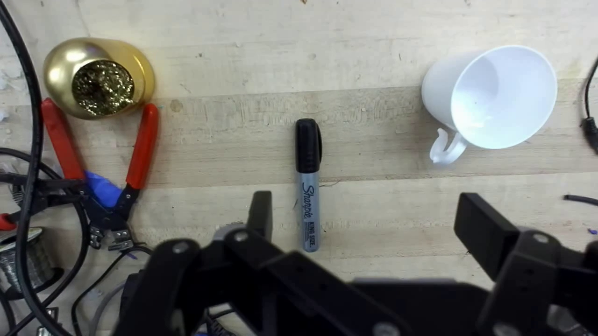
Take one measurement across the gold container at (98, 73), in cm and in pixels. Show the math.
True size ≈ 6.1 cm
Opposite edges: (89, 37), (108, 115)
Size in pixels = √((108 - 89)² + (115 - 37)²) = 80 px
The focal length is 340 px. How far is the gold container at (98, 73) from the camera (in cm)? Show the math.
Distance from the camera = focal length · true size / size in pixels = 340 · 6.1 / 80 = 25.9 cm
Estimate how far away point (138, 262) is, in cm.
38.7
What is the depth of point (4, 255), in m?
0.34
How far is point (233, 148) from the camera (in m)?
0.34
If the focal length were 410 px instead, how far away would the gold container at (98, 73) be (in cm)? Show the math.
Distance from the camera = focal length · true size / size in pixels = 410 · 6.1 / 80 = 31.3 cm
